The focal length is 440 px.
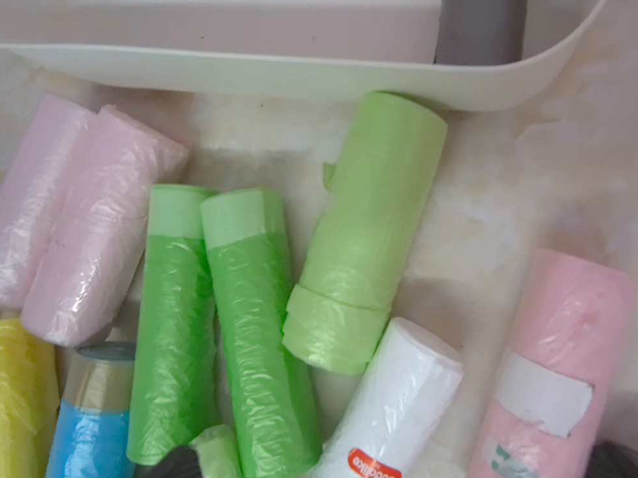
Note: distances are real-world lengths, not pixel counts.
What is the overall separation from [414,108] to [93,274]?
20.8 cm

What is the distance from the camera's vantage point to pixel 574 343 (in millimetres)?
175

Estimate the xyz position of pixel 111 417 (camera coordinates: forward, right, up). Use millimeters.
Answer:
(275, -115, -95)

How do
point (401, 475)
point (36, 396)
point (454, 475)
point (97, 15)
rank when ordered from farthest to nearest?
point (97, 15)
point (36, 396)
point (454, 475)
point (401, 475)

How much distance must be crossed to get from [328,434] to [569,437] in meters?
0.14

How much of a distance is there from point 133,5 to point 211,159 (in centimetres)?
12.7

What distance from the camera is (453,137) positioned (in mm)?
250

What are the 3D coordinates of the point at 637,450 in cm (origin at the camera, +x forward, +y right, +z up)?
(20.6, 16.5, -10.2)

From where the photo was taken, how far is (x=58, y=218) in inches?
11.50

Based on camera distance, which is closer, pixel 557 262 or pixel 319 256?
pixel 557 262

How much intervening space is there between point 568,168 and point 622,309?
86 mm

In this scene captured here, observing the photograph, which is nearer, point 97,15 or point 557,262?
point 557,262

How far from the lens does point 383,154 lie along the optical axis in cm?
21.8

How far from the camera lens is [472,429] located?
0.775 feet

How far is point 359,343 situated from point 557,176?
14.0 cm

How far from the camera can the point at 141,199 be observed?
0.919 ft

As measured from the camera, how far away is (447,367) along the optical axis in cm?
20.8

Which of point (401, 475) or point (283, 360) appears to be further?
point (283, 360)

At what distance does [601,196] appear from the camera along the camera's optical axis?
0.718 ft

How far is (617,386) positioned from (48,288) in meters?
0.33

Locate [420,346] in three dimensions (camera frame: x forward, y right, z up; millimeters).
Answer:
(211, 51, -49)

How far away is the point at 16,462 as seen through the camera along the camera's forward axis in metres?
0.29

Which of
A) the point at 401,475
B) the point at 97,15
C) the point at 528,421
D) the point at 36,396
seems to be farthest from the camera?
the point at 97,15
